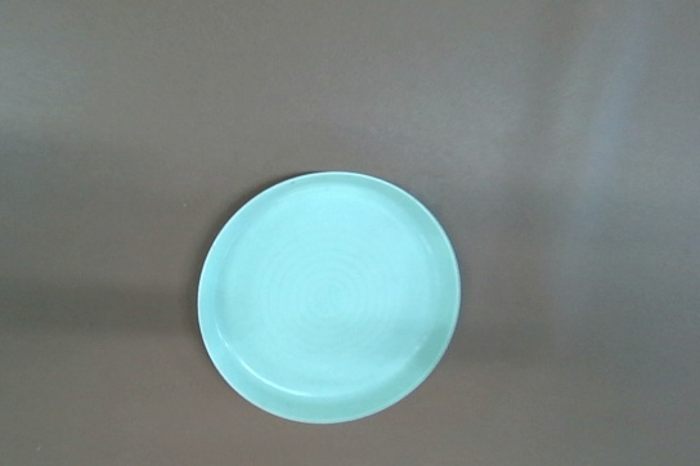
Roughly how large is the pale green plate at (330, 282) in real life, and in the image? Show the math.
Real size ≈ 18.9 cm
Edge pixels: (198, 298), (460, 298)
Apparent size = 460 − 198 = 262 px
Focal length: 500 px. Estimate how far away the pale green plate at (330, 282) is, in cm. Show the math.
Depth = focal length × real size / apparent size = 500 × 18.9 / 262 = 36.1 cm
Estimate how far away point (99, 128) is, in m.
0.32
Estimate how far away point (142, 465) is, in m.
0.39
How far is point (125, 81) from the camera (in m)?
0.31
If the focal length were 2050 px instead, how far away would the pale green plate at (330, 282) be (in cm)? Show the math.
Depth = focal length × real size / apparent size = 2050 × 18.9 / 262 = 147.9 cm
